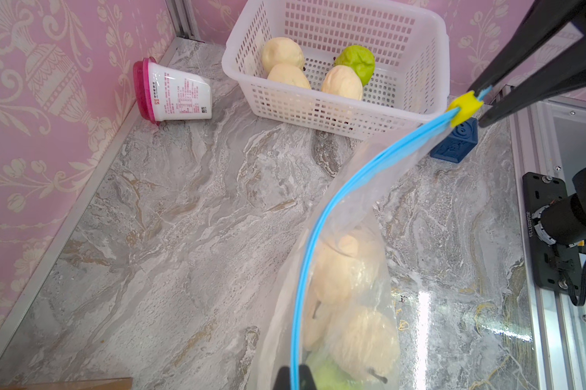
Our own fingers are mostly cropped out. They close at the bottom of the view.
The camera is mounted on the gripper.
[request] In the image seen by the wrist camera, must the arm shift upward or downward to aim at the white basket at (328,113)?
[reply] up
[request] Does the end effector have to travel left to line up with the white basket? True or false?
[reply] false
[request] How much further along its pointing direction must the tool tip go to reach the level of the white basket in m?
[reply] approx. 0.405m
